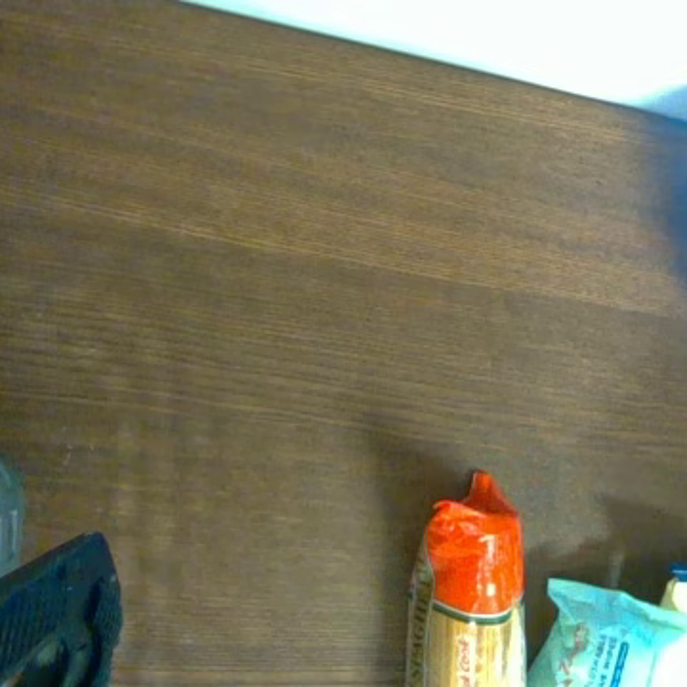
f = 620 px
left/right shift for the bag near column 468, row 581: right by 2.3 centimetres
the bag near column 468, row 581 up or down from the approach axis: down
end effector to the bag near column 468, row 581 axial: 17.2 centimetres
